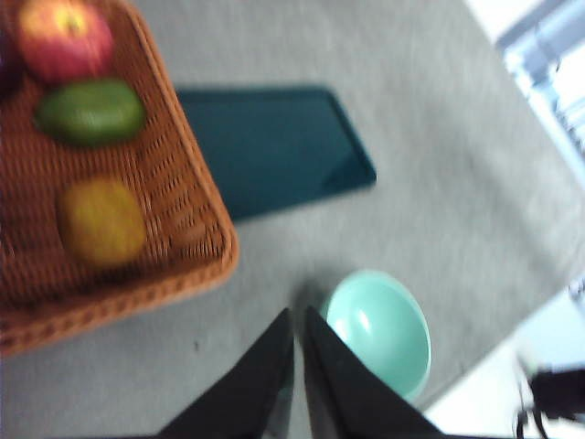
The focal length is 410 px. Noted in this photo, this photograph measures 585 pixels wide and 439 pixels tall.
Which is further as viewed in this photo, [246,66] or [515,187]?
[515,187]

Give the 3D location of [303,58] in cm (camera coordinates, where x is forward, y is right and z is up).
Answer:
(58.6, 0.6, 22.7)

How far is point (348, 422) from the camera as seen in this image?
0.228 feet

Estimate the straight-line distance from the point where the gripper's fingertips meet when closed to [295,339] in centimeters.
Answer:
28.8

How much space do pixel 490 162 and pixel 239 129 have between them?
0.480 m

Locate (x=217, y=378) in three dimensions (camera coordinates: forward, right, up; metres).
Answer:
(0.346, -0.068, -0.131)

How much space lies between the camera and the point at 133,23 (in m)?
0.381

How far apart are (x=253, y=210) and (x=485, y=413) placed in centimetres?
35.4

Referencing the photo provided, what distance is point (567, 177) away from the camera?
86.8cm

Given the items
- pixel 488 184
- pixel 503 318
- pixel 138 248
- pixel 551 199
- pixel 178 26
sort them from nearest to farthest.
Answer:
pixel 138 248 → pixel 178 26 → pixel 503 318 → pixel 488 184 → pixel 551 199

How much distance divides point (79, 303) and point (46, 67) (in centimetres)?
19.0

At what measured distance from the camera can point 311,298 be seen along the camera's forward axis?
426 millimetres

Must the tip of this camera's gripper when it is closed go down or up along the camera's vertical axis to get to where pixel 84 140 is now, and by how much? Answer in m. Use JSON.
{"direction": "up", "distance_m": 0.094}

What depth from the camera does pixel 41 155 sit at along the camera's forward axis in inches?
13.45

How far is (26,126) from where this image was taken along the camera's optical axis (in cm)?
34.4

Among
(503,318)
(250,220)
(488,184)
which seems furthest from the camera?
(488,184)

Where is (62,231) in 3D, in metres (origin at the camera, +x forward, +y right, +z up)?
(0.300, -0.170, -0.008)

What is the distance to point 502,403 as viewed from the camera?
0.499 metres

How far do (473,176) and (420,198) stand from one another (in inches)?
6.08

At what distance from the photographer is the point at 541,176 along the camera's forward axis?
0.811m

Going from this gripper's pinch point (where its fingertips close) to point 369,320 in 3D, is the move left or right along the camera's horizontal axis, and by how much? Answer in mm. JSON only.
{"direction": "right", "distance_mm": 74}

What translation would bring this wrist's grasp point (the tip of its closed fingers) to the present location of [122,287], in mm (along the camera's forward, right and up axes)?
(187, -133, -21)

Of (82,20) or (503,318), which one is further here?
(503,318)

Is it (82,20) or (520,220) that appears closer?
(82,20)

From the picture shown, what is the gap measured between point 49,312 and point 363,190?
1.222ft

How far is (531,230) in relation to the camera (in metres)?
0.705

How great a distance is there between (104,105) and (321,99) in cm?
30.3
